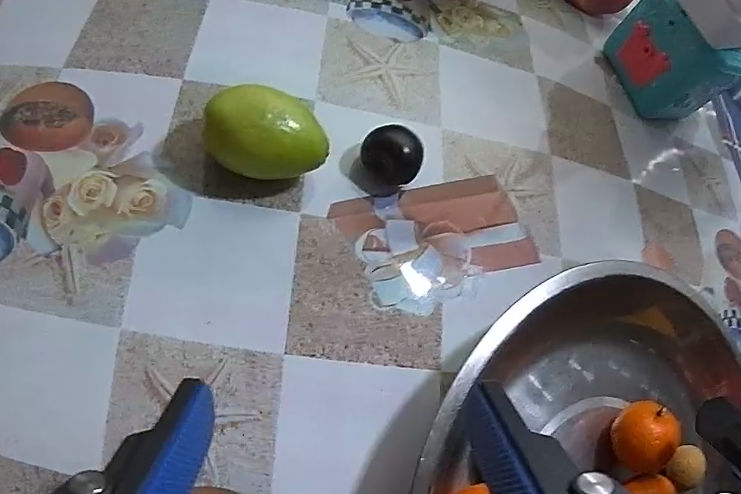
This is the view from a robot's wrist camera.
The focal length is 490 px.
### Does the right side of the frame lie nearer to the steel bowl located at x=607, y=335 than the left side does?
yes

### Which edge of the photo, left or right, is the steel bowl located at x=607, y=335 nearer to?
right

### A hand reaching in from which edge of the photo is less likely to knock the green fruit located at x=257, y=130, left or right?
right

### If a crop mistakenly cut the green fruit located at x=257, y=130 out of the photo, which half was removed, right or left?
left

